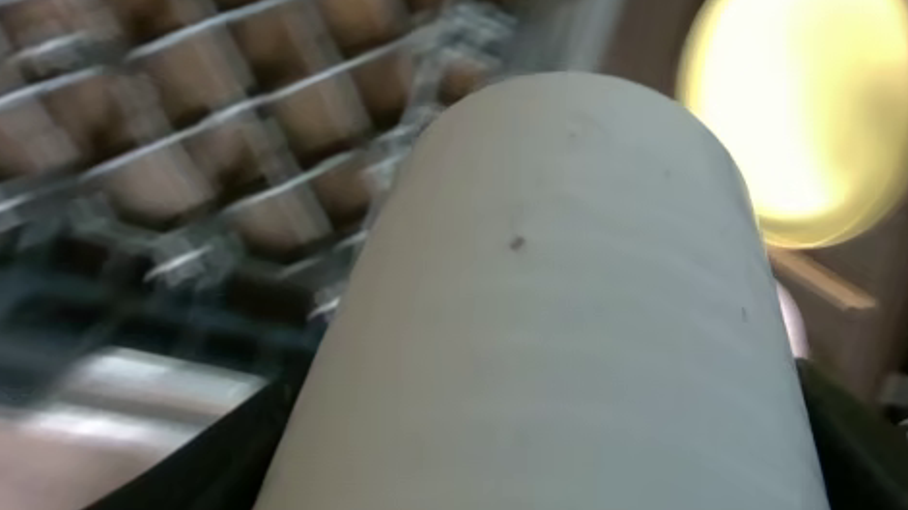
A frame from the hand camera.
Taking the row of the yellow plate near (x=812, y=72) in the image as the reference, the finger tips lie below it.
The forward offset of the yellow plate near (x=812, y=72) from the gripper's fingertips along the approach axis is 32 centimeters.
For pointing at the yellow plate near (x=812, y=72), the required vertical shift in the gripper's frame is down.
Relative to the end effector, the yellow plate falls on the right.
